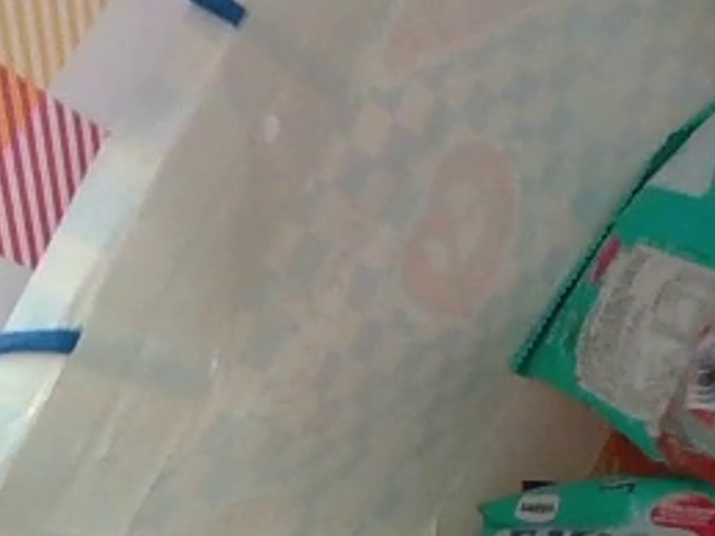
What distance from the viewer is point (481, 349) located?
350 mm

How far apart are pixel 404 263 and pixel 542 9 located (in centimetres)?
8.0

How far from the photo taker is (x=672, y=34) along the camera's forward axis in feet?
1.053

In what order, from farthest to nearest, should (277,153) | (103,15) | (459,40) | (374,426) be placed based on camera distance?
1. (103,15)
2. (374,426)
3. (459,40)
4. (277,153)

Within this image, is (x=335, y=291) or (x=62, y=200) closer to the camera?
(x=335, y=291)

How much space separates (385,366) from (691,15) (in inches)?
5.50

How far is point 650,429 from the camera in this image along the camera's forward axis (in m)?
0.289

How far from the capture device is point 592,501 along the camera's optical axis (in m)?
0.306

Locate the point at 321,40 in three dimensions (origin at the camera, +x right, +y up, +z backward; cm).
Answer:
(-0.8, 5.4, -26.0)

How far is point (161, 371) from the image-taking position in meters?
0.259

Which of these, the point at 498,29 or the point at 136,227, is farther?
the point at 498,29

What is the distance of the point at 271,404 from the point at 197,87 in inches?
3.54

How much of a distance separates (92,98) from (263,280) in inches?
14.50

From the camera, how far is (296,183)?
0.888 feet

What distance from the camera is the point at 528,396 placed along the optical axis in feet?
1.241

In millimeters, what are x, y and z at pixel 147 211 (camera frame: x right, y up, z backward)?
(-45, 12, -243)

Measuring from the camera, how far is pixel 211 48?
24.3 cm
